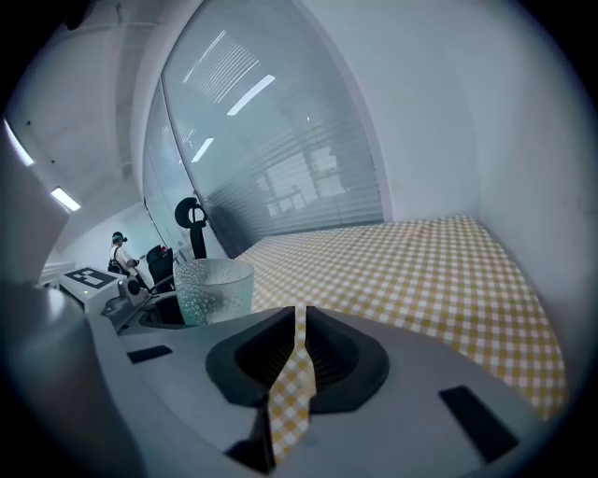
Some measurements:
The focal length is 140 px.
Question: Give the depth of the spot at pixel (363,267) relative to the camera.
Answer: 26 centimetres

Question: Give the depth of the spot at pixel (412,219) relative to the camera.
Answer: 33 centimetres

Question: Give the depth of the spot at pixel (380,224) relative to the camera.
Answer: 38 centimetres

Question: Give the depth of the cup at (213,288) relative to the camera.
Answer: 10 centimetres

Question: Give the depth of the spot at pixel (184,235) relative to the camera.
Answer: 147 centimetres

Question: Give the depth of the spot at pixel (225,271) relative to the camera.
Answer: 14 centimetres

